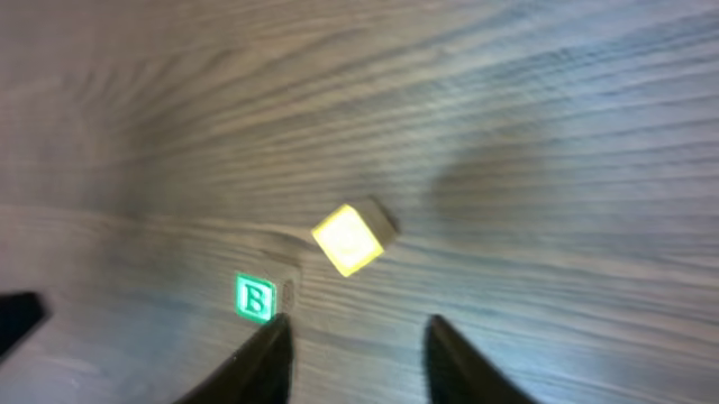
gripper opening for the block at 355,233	1.6 in.
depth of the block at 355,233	7.6 in.
